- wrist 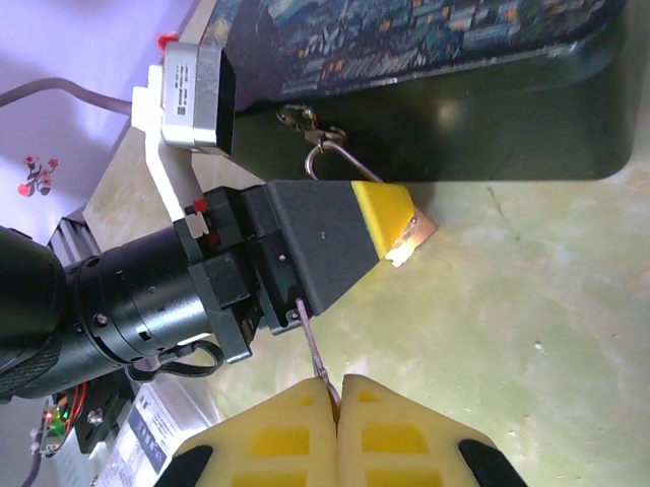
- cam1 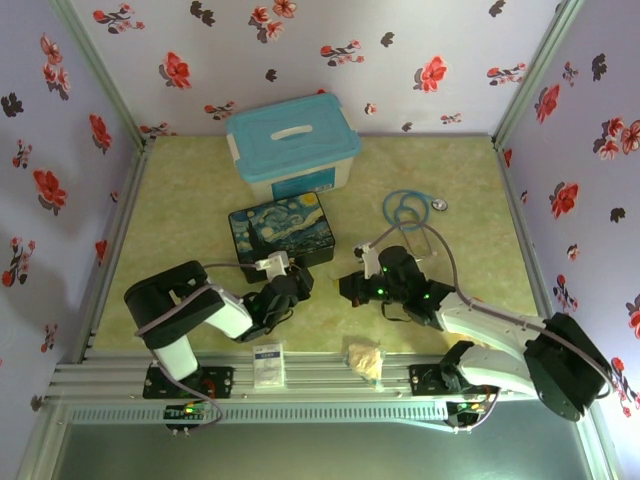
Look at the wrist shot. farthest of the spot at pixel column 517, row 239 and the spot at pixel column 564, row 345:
spot at pixel column 517, row 239
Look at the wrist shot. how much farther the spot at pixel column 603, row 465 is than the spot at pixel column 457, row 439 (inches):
2.9
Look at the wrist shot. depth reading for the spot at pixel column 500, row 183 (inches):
7.6
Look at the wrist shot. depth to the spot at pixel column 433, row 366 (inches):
7.3
